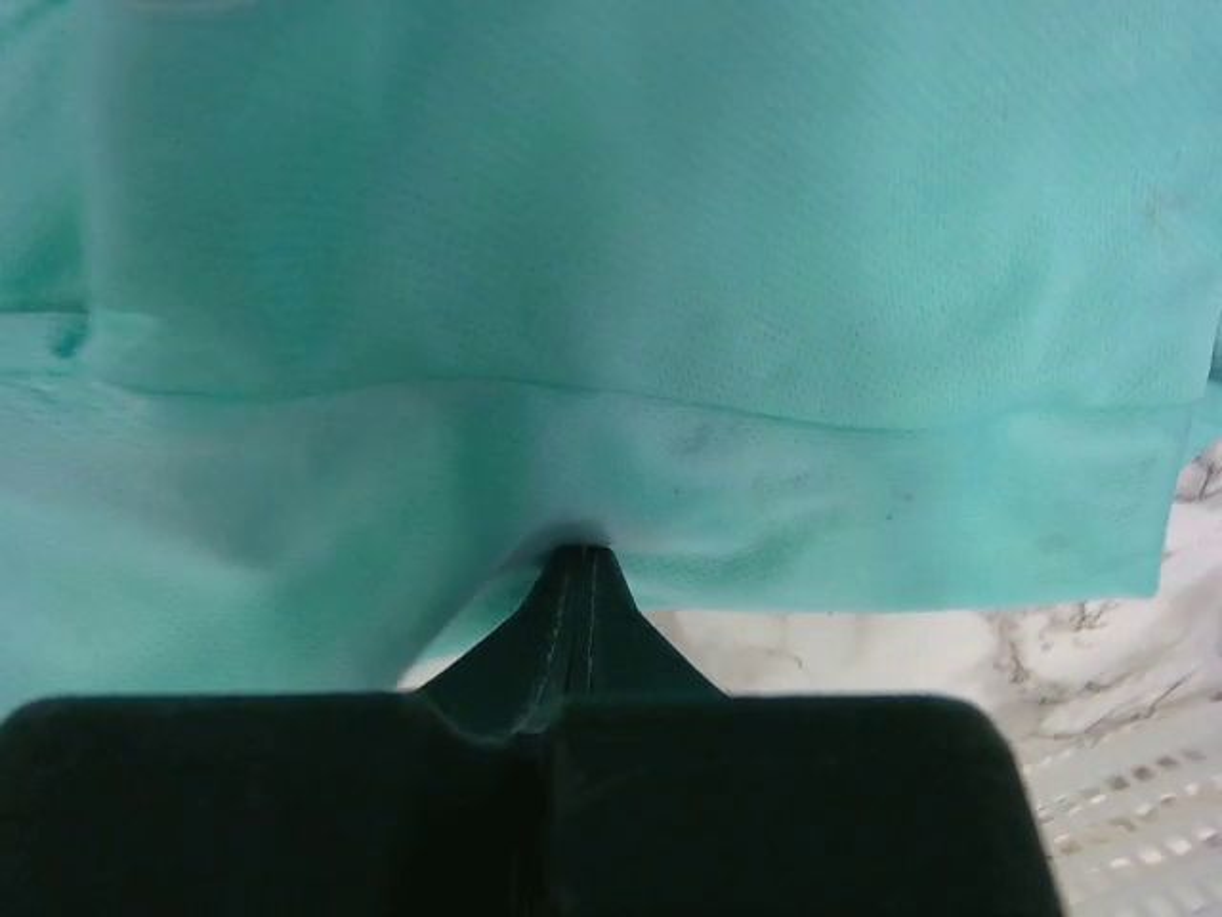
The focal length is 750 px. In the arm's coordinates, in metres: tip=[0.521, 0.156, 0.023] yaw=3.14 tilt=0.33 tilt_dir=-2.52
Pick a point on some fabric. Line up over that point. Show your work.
Fabric: pixel (808, 304)
Spot straight below the gripper: (585, 561)
Error right in the picture ~ 0.039 m
Error up in the picture ~ 0.052 m
Picture right, in the arm's axes = (cos(yaw), sin(yaw)) = (cos(3.14), sin(3.14)) = (-1.000, 0.002)
Picture up, in the arm's axes = (-sin(yaw), cos(yaw)) = (-0.002, -1.000)
Move = error right * picture right + error up * picture up = 0.039 * (-1.000, 0.002) + 0.052 * (-0.002, -1.000) = (-0.039, -0.052) m
New position = tip + move = (0.521, 0.156) + (-0.039, -0.052) = (0.482, 0.104) m
Length of the move = sqrt((-0.039)**2 + (-0.052)**2) = 0.065 m
Lined up before the move (within 0.02 m)? 0.065 >= 0.02, so no
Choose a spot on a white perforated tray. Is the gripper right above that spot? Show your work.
White perforated tray: pixel (1127, 807)
Spot straight below the gripper: (585, 561)
Error right in the picture ~ 0.232 m
Error up in the picture ~ -0.212 m
Picture right, in the arm's axes = (cos(yaw), sin(yaw)) = (cos(3.14), sin(3.14)) = (-1.000, 0.002)
Picture up, in the arm's axes = (-sin(yaw), cos(yaw)) = (-0.002, -1.000)
Move = error right * picture right + error up * picture up = 0.232 * (-1.000, 0.002) + (-0.212) * (-0.002, -1.000) = (-0.232, 0.212) m
New position = tip + move = (0.521, 0.156) + (-0.232, 0.212) = (0.289, 0.368) m
Length of the move = sqrt((-0.232)**2 + 0.212**2) = 0.314 m
Lined up (within 0.02 m)? 0.314 >= 0.02, so no
